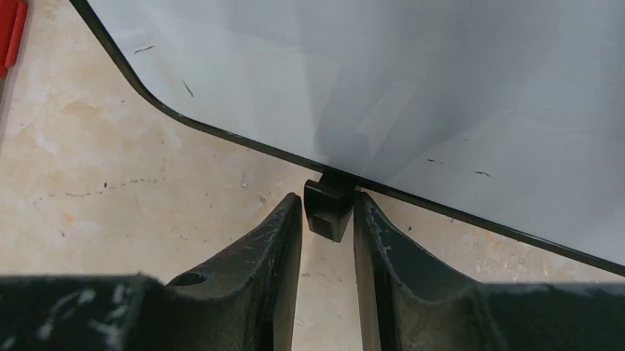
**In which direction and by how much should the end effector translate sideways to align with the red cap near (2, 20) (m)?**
My estimate is 0.15 metres left.

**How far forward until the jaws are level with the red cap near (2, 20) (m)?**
The red cap near (2, 20): 0.08 metres.

